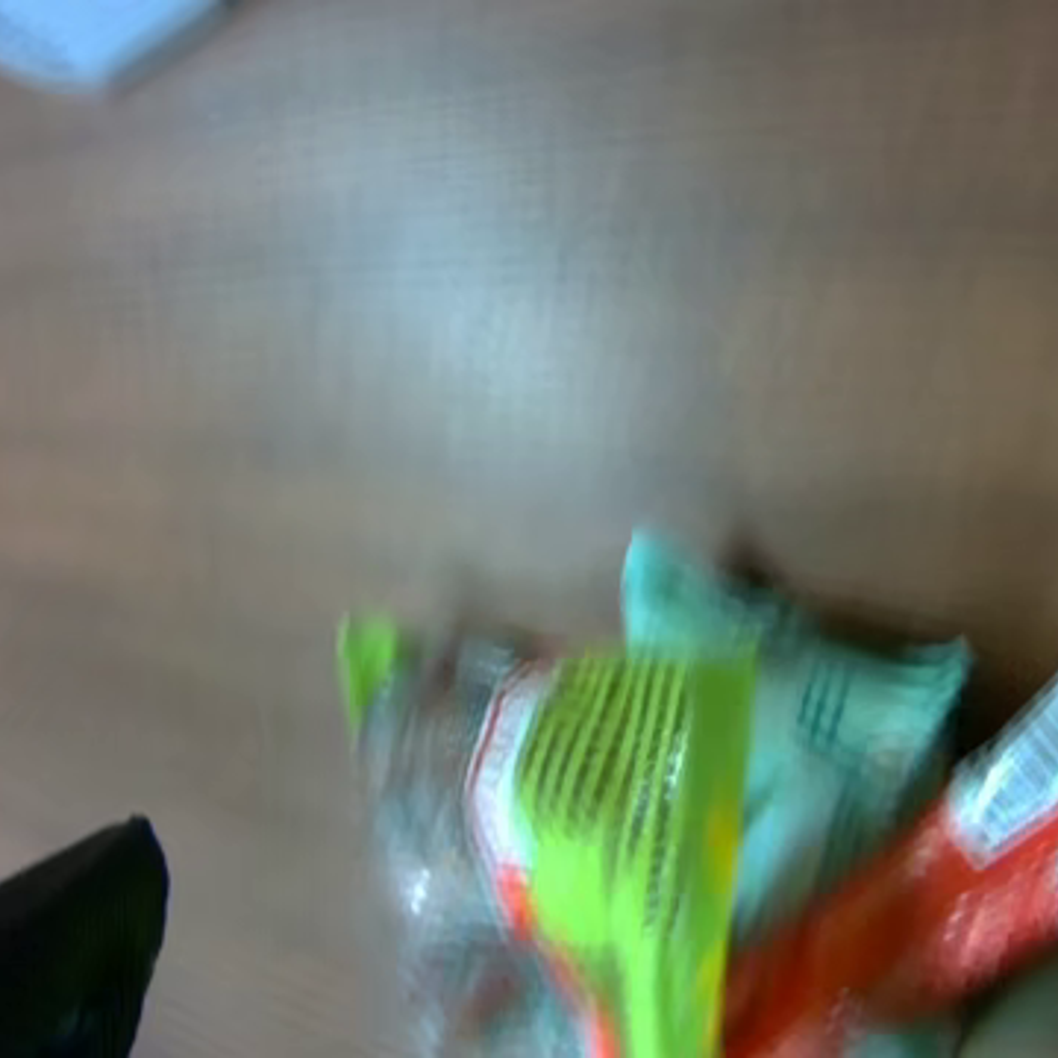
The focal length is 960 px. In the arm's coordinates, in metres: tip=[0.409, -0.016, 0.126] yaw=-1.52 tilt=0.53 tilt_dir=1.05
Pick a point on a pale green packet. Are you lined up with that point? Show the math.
Pale green packet: pixel (850, 715)
Going straight down, the gripper lands at: (896, 599)
Offset right in the image ~ -0.001 m
Offset up in the image ~ -0.017 m
Image right, in the arm's axes = (cos(yaw), sin(yaw)) = (cos(-1.52), sin(-1.52)) = (0.051, -0.999)
Image up, in the arm's axes = (-sin(yaw), cos(yaw)) = (0.999, 0.051)
Move = offset right * image right + offset up * image up = -0.001 * (0.051, -0.999) + (-0.017) * (0.999, 0.051) = (-0.017, 0.000) m
Target = tip + move = (0.409, -0.016) + (-0.017, 0.000) = (0.392, -0.016) m
Length of the move = sqrt((-0.017)**2 + 0.000**2) = 0.017 m
Lined up (within 0.02 m)? 0.017 < 0.02, so yes
